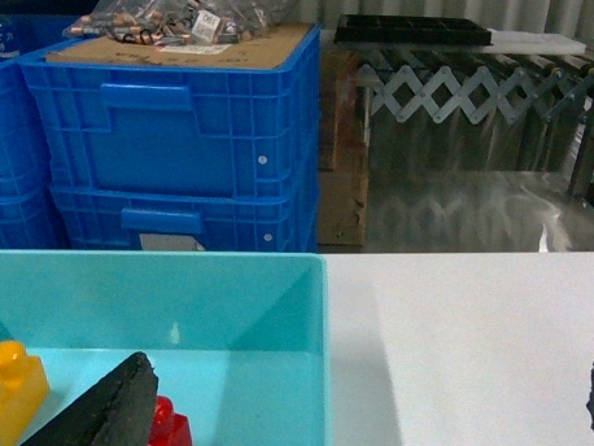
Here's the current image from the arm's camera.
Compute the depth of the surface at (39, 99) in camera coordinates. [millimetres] Approx. 631 mm.
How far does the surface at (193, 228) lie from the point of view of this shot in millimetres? Approx. 663 mm.
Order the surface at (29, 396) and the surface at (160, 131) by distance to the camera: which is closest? The surface at (29, 396).
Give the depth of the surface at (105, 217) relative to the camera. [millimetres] Approx. 690 mm.
